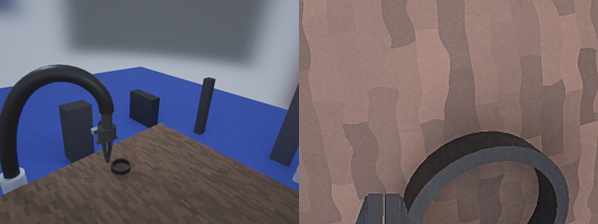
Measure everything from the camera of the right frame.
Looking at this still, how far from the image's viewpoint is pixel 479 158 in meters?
0.15

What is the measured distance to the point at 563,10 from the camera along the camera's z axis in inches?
6.58

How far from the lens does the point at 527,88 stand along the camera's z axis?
0.17 m

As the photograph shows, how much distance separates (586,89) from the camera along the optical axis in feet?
0.59

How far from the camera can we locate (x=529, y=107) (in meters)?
0.18
